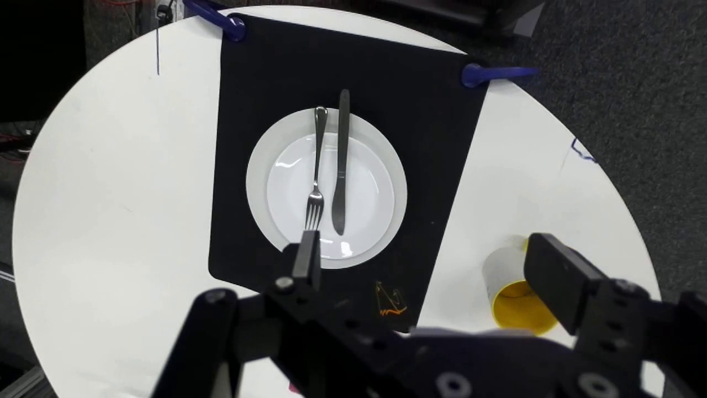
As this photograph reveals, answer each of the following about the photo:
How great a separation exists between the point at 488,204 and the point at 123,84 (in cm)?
58.7

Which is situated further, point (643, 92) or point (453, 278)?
point (643, 92)

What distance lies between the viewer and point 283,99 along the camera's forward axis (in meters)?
0.550

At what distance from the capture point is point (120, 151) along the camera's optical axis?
2.086ft

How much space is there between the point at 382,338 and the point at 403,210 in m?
0.455

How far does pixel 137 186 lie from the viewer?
0.651 m

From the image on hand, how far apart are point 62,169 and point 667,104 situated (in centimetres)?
149.4

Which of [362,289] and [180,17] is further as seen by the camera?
[180,17]

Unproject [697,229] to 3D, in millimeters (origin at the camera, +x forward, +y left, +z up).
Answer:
(1160, -1072, -95)

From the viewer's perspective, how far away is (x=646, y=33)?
1.041 m

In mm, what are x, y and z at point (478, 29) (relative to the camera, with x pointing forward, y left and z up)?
(1062, -367, 474)

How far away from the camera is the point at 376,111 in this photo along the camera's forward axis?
527 mm

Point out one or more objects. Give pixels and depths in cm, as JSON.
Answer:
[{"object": "black mat", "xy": [431, 154], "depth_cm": 53.0}, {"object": "small plate", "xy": [367, 188], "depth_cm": 54.8}, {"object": "large plate", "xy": [257, 182], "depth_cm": 57.1}]

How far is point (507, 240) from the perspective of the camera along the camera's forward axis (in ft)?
1.781

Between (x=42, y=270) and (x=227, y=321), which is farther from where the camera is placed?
(x=42, y=270)

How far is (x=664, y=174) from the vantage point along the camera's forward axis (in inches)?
44.66

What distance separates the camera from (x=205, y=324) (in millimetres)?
97

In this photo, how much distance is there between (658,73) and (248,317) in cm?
136.6
